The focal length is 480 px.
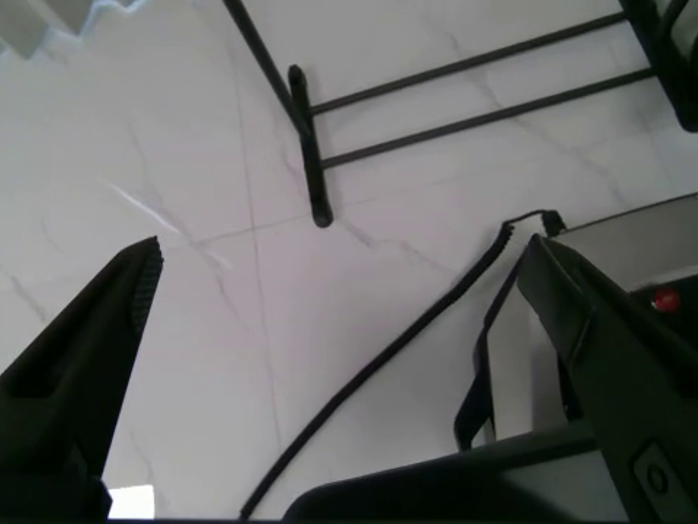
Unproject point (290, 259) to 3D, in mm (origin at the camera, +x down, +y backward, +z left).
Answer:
(-4, -1013, 128)

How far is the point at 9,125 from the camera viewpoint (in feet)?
4.131

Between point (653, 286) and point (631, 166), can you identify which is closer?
point (653, 286)

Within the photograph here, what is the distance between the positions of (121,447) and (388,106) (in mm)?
947

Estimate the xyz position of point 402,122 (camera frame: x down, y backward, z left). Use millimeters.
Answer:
(-303, -1048, -113)

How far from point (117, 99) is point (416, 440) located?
3.675ft

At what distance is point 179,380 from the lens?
39.02 inches

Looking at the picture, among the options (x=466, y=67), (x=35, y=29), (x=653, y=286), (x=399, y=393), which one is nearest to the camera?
(x=653, y=286)

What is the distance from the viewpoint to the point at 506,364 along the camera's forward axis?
2.142 feet

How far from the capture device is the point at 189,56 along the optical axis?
121.1 centimetres

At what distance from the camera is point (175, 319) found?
3.363 ft

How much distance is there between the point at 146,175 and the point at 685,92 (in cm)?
114.5

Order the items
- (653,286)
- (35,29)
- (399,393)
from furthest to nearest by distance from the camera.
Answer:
(35,29)
(399,393)
(653,286)

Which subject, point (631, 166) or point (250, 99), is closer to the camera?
point (631, 166)

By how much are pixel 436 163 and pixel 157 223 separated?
654 millimetres

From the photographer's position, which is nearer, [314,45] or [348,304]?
[348,304]

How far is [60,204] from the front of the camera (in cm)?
116.1

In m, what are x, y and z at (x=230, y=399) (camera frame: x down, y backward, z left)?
(0.286, -0.962, 0.247)

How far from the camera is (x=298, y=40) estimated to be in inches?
45.79

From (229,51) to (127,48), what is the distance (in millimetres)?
315

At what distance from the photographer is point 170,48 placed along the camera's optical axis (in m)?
1.228

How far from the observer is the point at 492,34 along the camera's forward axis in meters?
1.067

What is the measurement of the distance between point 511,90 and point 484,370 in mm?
632
